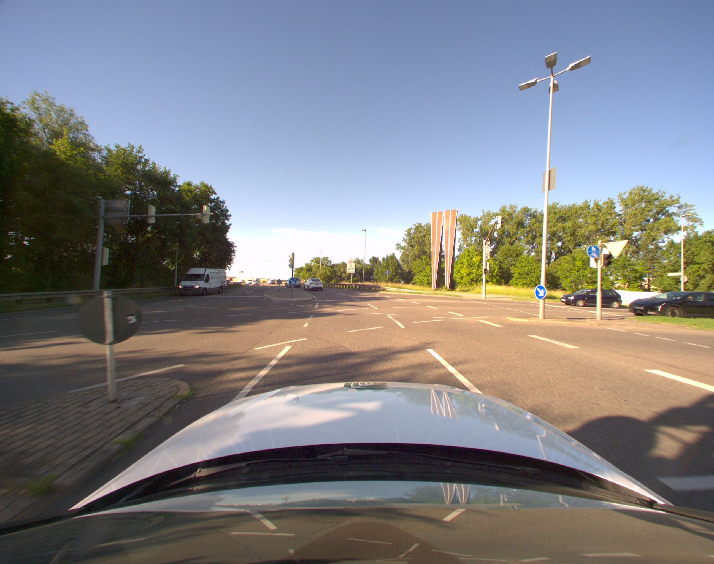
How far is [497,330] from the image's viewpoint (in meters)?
8.36

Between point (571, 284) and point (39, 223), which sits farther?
point (571, 284)

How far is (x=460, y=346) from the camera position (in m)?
6.27

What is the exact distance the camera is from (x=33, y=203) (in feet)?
47.2

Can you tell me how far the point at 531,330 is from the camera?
8378mm

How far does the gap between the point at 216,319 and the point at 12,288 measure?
16.1 m

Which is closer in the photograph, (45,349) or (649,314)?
(45,349)

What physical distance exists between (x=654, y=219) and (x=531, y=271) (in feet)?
116

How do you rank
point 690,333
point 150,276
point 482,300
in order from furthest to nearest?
point 150,276, point 482,300, point 690,333

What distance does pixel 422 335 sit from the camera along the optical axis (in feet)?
25.4

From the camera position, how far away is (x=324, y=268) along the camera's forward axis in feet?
239

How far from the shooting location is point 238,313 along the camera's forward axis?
11948mm

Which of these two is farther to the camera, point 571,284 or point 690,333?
point 571,284

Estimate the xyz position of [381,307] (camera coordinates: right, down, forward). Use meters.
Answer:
(1.16, 1.57, 15.63)

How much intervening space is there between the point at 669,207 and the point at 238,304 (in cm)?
9357

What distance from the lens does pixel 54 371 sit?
434 centimetres

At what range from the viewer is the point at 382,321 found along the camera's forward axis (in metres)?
10.5

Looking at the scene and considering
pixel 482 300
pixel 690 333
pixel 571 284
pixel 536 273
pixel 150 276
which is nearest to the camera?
pixel 690 333

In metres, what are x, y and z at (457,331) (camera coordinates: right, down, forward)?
(2.92, 1.55, 8.22)

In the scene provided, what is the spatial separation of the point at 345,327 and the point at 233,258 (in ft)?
149

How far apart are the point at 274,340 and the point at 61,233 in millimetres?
19256

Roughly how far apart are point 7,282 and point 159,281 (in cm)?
1300

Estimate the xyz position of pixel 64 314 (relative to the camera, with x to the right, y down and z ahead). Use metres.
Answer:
(-12.91, 1.44, 11.58)
